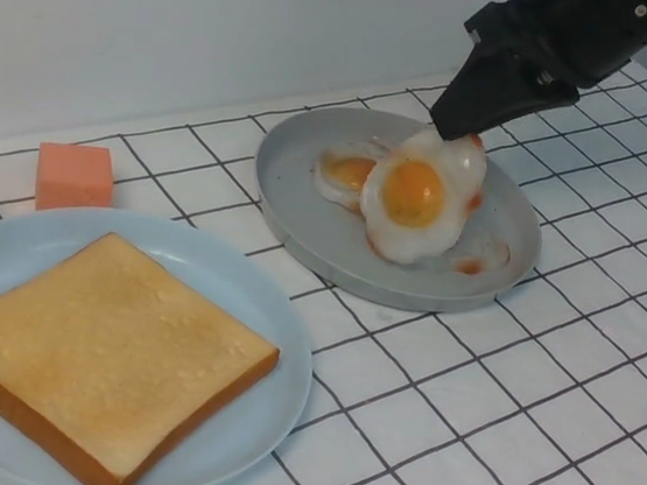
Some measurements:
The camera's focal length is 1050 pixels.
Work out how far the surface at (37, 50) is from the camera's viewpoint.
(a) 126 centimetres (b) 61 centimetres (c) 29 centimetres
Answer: (b)
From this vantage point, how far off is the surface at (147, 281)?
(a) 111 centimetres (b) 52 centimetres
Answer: (b)
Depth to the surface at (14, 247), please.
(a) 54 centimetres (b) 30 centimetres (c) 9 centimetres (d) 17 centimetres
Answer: (a)
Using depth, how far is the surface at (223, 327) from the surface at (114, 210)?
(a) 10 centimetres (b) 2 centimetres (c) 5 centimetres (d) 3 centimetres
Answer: (a)
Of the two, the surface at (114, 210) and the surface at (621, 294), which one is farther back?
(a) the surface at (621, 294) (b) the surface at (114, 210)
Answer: (a)
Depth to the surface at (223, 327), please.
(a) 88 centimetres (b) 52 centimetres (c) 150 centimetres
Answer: (b)
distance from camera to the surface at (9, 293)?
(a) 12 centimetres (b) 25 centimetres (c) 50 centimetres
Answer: (c)
